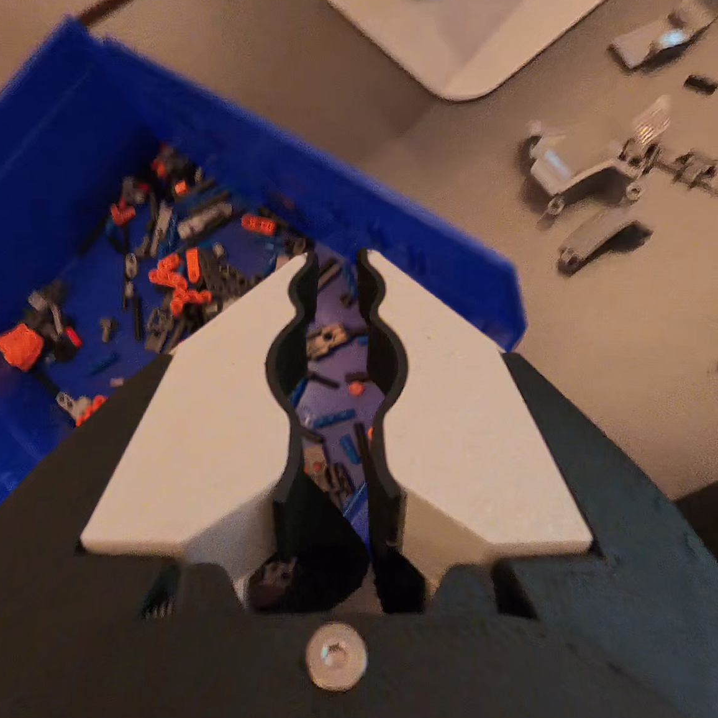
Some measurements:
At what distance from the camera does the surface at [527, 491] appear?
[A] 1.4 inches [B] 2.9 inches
[B] 2.9 inches
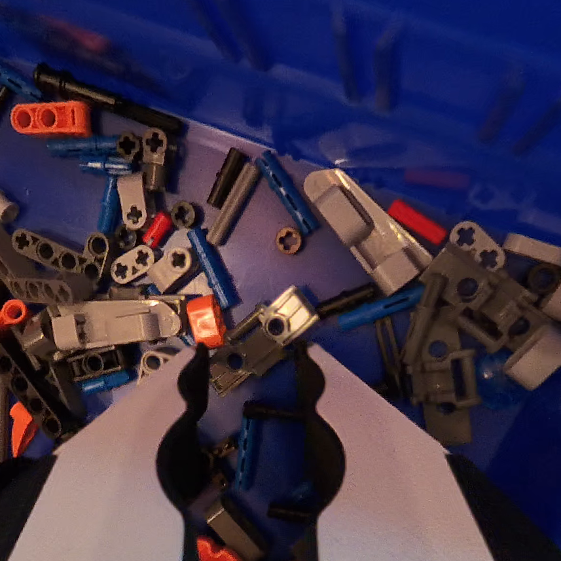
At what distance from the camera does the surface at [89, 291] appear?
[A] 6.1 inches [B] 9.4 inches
[A] 6.1 inches
